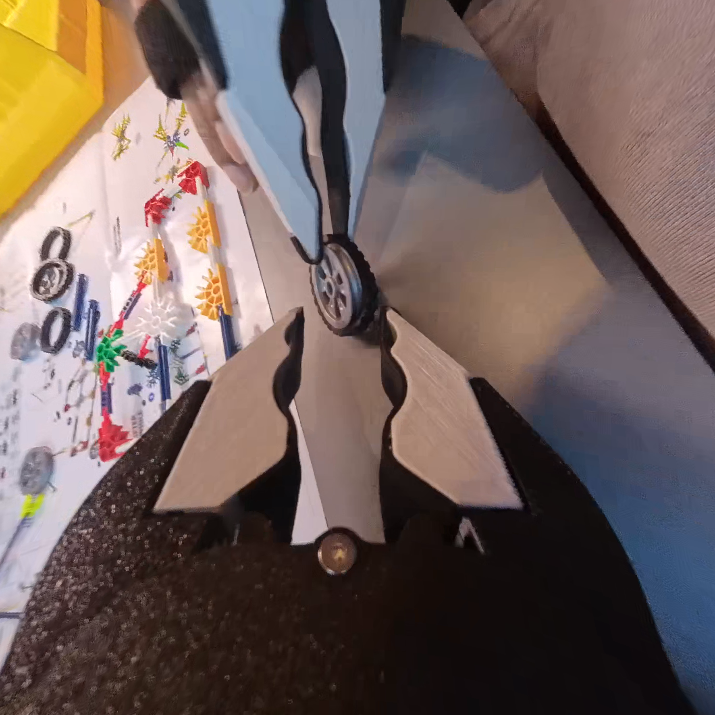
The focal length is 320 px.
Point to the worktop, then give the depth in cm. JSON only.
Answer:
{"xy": [483, 296], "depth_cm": 14.1}

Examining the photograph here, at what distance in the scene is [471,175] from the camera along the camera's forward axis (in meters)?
0.151

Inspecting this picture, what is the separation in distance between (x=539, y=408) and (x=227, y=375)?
113 millimetres

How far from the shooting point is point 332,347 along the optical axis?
16.8 centimetres

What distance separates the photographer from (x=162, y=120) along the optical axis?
27.7 cm

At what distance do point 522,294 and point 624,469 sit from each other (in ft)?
0.231

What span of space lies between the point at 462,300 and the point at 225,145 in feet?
0.402

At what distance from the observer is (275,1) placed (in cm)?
9.8

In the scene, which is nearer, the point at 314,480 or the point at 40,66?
the point at 314,480

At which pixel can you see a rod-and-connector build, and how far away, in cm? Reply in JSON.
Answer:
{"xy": [161, 316], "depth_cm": 21.7}

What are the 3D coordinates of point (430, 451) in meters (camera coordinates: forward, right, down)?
(0.075, 0.016, 0.021)

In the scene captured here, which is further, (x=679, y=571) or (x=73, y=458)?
(x=73, y=458)

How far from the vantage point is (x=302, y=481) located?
0.536ft

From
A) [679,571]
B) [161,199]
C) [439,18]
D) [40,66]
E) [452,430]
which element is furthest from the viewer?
[40,66]

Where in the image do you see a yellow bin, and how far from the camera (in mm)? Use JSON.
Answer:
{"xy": [23, 107], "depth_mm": 314}

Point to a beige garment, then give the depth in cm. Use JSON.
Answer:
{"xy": [630, 128], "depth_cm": 9.0}

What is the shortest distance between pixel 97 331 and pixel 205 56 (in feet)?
0.847

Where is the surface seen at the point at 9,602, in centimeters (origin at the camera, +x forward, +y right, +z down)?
(24.9, -27.1, 19.0)

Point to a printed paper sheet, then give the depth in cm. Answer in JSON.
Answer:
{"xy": [86, 254], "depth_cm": 30.0}

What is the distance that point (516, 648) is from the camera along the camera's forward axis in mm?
45

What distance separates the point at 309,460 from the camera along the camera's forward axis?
0.164 m

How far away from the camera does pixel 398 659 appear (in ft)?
0.141
